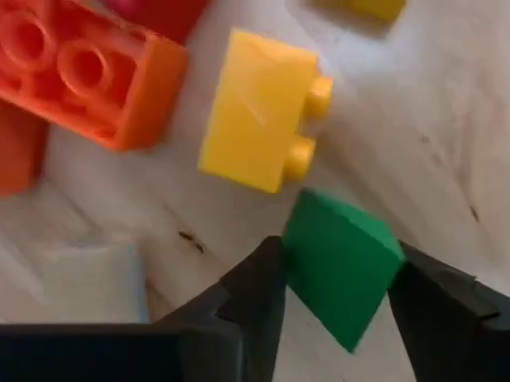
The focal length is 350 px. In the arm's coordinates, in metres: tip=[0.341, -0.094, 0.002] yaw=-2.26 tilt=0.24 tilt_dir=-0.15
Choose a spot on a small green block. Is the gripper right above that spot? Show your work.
Small green block: at (338, 263)
Going straight down, the gripper lands at: (338, 252)
Gap right in the image ≈ 0.001 m
Gap up in the image ≈ 0.002 m
Image right, in the arm's axes = (cos(yaw), sin(yaw)) = (cos(-2.26), sin(-2.26)) = (-0.636, -0.772)
Image up, in the arm's axes = (-sin(yaw), cos(yaw)) = (0.772, -0.636)
Move = gap right × image right + gap up × image up = 0.001 × (-0.636, -0.772) + 0.002 × (0.772, -0.636) = (0.001, -0.002) m
Target = tip + move = (0.341, -0.094) + (0.001, -0.002) = (0.342, -0.096) m
Distance to move = √(0.001² + (-0.002)²) = 0.002 m
Lined up (within 0.02 m)? 0.002 < 0.02, so yes
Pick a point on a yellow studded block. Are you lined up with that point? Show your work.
Yellow studded block: at (261, 111)
Going straight down, the gripper lands at: (338, 252)
Gap right in the image ≈ -0.017 m
Gap up in the image ≈ 0.041 m
Image right, in the arm's axes = (cos(yaw), sin(yaw)) = (cos(-2.26), sin(-2.26)) = (-0.636, -0.772)
Image up, in the arm's axes = (-sin(yaw), cos(yaw)) = (0.772, -0.636)
Move = gap right × image right + gap up × image up = -0.017 × (-0.636, -0.772) + 0.041 × (0.772, -0.636) = (0.042, -0.013) m
Target = tip + move = (0.341, -0.094) + (0.042, -0.013) = (0.383, -0.107) m
Distance to move = √(0.042² + (-0.013)²) = 0.044 m
Lined up (within 0.02 m)? 0.044 ≥ 0.02, so no
